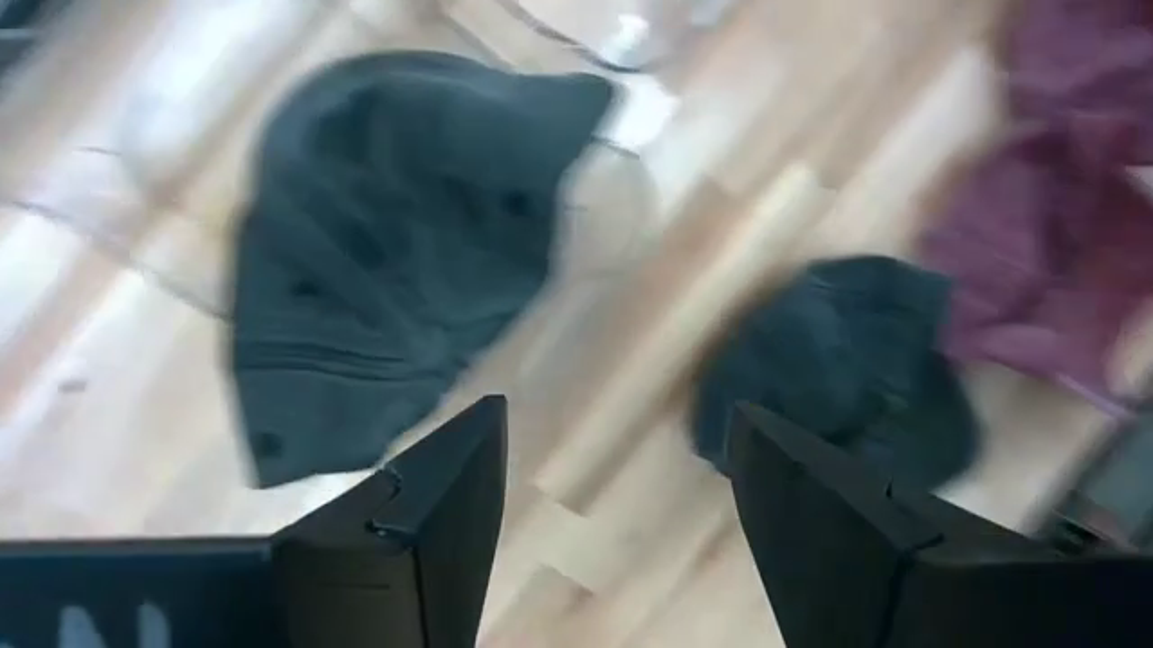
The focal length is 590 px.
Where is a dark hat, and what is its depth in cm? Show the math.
Pixel: (831, 359)
Opposite edges: (711, 356), (957, 376)
Apparent span = √((957 - 711)² + (376 - 356)²) = 247 px
Real span ≈ 17.3 cm
Depth = focal length × real span / apparent span = 590 × 17.3 / 247 = 41.3 cm
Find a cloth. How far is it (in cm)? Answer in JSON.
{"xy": [386, 305], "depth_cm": 22.6}
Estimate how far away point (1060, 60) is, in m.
0.395
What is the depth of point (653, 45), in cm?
35.4
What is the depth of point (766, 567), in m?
0.089
